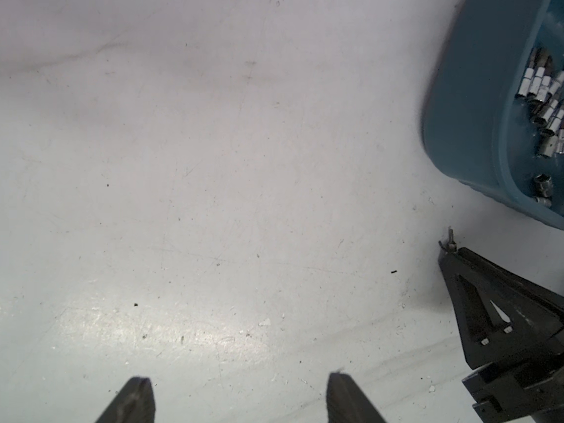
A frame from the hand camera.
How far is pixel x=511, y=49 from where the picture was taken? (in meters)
0.211
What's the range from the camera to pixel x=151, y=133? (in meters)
0.172
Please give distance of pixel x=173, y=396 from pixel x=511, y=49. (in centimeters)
28.6
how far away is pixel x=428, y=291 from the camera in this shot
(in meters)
0.324
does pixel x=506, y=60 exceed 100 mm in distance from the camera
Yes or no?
Yes.
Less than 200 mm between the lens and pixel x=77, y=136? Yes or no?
Yes.
